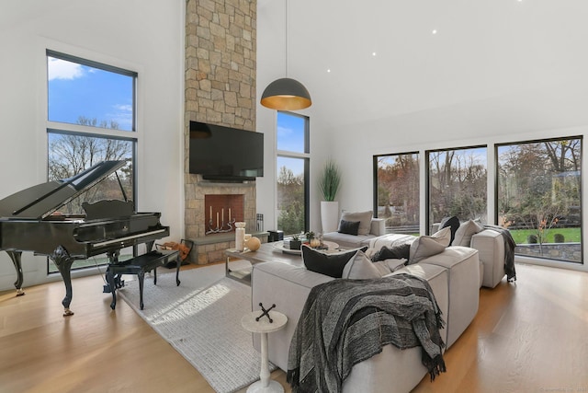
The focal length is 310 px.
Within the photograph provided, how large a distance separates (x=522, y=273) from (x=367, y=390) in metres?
4.43

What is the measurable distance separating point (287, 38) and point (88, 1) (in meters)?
3.42

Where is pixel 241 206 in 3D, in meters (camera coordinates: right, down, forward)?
(-1.07, 0.20, 6.29)

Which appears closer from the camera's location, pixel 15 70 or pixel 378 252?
pixel 378 252

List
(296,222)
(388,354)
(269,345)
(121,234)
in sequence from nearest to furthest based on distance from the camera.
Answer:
1. (388,354)
2. (269,345)
3. (121,234)
4. (296,222)

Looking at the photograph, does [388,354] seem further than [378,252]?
No

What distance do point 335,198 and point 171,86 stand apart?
4.61 meters

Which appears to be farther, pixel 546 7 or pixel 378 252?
pixel 546 7

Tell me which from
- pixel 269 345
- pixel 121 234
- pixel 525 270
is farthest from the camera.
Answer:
pixel 525 270

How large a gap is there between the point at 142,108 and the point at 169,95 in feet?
1.81

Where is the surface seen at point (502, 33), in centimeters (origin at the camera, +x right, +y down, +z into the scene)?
(313, -245, 468)

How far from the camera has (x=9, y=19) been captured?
3881 mm

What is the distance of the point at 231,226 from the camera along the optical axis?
6.36 meters

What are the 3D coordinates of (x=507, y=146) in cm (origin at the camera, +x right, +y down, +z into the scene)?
(386, -90, 561)

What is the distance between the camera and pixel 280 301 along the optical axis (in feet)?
6.81

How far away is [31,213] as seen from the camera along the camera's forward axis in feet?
10.5

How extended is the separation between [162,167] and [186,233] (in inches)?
48.2

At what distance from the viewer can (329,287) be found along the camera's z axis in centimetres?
180

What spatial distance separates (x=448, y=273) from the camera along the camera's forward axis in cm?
239

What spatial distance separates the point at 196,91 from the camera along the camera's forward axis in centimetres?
557

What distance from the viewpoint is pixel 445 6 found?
187 inches

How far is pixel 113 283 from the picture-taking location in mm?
3412

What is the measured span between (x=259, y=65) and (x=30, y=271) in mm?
5306
